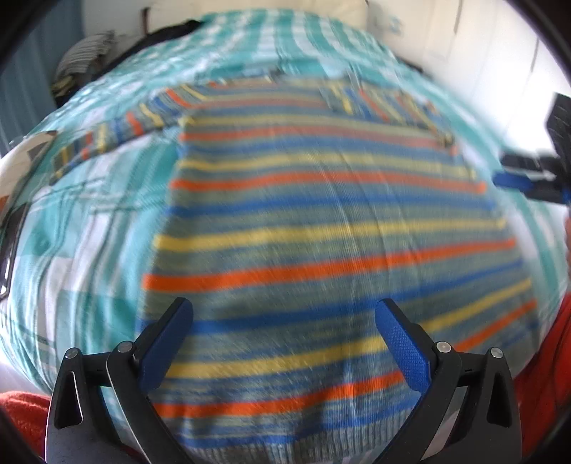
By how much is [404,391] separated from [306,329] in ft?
0.253

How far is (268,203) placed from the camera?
157 mm

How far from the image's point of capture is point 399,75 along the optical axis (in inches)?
17.51

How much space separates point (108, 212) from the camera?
149 millimetres

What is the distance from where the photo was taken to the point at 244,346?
0.108 m

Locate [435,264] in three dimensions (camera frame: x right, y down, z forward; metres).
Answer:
(0.114, 0.020, 0.134)

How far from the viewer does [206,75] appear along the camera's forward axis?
0.333 metres

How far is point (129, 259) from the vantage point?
0.128 meters

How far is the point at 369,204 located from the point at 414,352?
120mm

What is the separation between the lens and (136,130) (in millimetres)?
213

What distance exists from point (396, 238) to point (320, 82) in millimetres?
327

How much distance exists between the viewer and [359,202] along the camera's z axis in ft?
0.527

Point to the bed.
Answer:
(82, 228)

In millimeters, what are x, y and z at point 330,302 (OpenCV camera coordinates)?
(28, 38, 121)

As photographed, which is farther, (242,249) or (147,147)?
(147,147)

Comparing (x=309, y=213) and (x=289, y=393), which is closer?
(x=289, y=393)

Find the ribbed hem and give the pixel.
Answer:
(286, 450)

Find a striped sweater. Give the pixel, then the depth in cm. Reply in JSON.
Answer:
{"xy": [332, 228], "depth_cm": 14.6}

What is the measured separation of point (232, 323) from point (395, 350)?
0.280ft

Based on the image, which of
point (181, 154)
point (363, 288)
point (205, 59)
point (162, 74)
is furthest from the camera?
point (205, 59)
